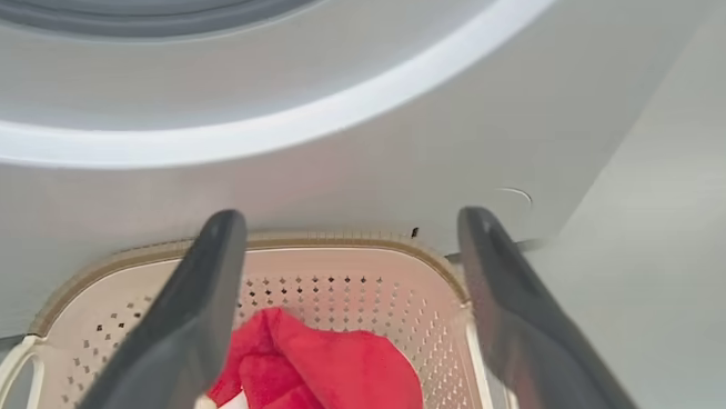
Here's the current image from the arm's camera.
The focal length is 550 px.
> Range to the spot at pixel (x=74, y=160)? (Unit: metres)
0.284
> Which one is farther, camera-wise: the spot at pixel (x=511, y=85) or the spot at pixel (x=637, y=319)?
spot at pixel (x=637, y=319)
> What depth would a depth sensor at the camera report for the spot at pixel (x=252, y=47)? (Unit: metres)
0.266
